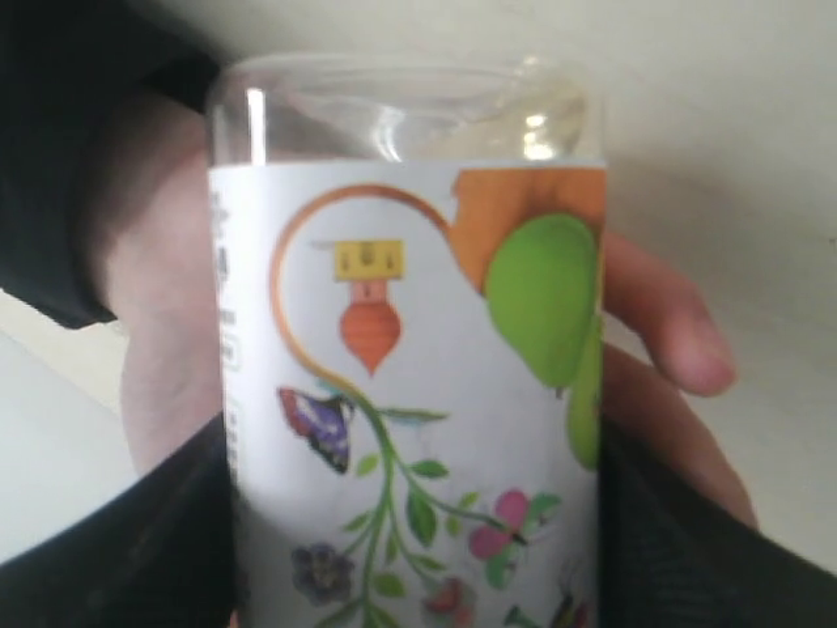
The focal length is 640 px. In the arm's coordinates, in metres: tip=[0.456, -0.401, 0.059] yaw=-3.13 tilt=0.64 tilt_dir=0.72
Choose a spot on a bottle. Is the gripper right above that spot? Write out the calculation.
Bottle: pixel (407, 394)
Going straight down, the gripper lands at: (570, 228)
Offset right in the picture ≈ 0.006 m, after correcting for the viewing angle (in raw pixels, the point is left of the landing spot)
Offset up in the picture ≈ 0.043 m, after correcting for the viewing angle (in raw pixels, the point is below the landing spot)
Picture right, in the arm's axes = (cos(yaw), sin(yaw)) = (cos(-3.13), sin(-3.13)) = (-1.000, -0.012)
Picture up, in the arm's axes = (-sin(yaw), cos(yaw)) = (0.012, -1.000)
Move = offset right * picture right + offset up * picture up = 0.006 * (-1.000, -0.012) + 0.043 * (0.012, -1.000) = (-0.005, -0.043) m
New position = tip + move = (0.456, -0.401) + (-0.005, -0.043) = (0.451, -0.444) m
Length of the move = sqrt((-0.005)^2 + (-0.043)^2) = 0.043 m
Lined up (within 0.02 m)? 0.043 >= 0.02, so no
